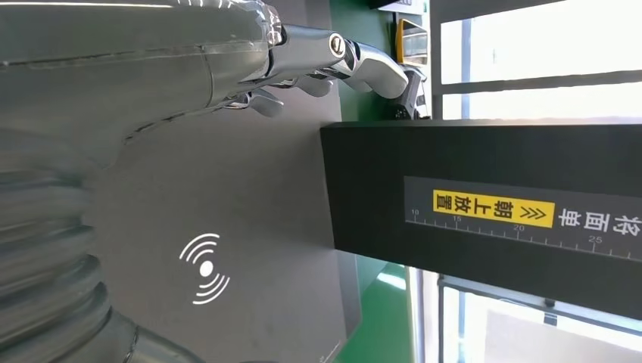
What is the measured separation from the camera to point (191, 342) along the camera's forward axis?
228 millimetres
